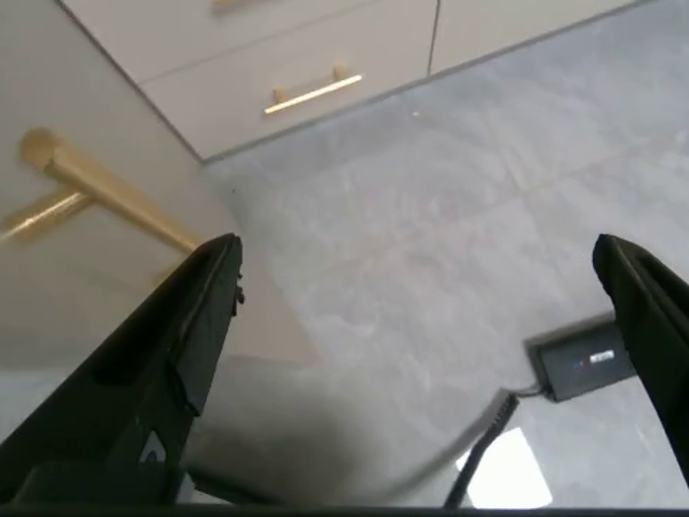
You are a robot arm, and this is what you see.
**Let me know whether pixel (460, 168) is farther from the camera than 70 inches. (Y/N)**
N

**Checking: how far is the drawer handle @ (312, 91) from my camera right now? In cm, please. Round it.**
74 centimeters

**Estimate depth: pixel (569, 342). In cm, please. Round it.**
78 centimeters

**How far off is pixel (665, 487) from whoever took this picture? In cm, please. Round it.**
75 centimeters

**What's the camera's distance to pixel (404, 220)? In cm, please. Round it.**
90 centimeters

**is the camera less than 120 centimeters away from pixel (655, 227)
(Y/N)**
Y

